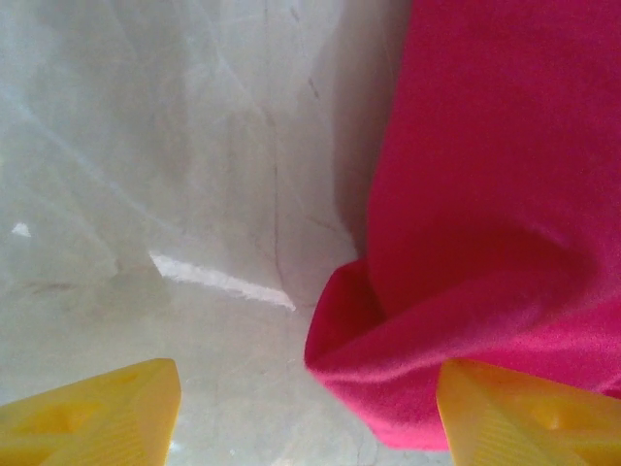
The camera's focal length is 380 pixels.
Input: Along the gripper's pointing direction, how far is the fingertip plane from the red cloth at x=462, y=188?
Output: 0.9 centimetres.
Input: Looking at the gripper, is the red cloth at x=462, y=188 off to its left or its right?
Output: Right.
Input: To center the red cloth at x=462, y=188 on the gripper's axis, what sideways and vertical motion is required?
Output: Right: 3.3 centimetres, up: 4.5 centimetres.
